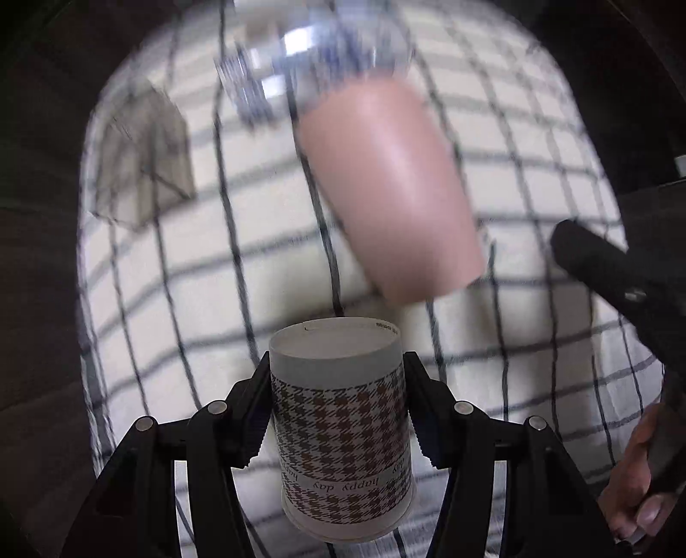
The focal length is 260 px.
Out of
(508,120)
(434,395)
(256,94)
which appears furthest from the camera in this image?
(508,120)

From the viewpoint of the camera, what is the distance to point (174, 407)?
16.1 cm

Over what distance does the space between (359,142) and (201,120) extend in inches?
6.32

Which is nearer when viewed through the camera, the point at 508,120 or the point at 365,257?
the point at 365,257

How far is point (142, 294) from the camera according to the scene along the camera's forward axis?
6.51 inches

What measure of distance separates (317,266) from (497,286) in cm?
12.8

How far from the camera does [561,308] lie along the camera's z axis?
164 millimetres

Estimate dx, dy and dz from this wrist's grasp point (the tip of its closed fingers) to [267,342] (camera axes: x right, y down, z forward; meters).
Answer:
(-0.047, -0.002, 0.035)

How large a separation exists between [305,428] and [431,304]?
0.117m

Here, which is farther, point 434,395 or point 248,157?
point 248,157

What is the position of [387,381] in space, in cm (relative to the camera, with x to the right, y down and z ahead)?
(1.6, 3.0, 8.5)

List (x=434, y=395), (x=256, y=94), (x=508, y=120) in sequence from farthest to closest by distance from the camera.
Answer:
1. (x=508, y=120)
2. (x=256, y=94)
3. (x=434, y=395)

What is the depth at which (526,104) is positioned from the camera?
0.528ft

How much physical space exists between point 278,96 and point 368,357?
177 millimetres

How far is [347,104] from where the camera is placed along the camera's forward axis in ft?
0.315

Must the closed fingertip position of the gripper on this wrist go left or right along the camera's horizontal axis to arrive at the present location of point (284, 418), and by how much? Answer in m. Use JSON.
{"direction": "left", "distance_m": 0.020}

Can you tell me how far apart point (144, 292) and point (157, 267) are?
0.080ft

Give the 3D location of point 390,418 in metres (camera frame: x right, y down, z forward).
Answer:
(0.018, 0.045, 0.085)

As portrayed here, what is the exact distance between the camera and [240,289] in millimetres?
166

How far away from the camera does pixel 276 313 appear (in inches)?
6.54

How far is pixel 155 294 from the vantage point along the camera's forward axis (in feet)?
0.542

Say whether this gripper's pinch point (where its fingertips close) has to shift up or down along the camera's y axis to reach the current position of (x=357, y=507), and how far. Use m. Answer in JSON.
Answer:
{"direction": "down", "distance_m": 0.052}

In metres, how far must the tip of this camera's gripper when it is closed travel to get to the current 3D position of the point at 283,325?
0.052

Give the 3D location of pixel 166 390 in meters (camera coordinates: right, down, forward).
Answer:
(-0.133, 0.076, 0.161)

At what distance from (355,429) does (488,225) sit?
6.42 inches

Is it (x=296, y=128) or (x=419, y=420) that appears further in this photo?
(x=296, y=128)

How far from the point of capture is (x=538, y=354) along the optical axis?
165 mm
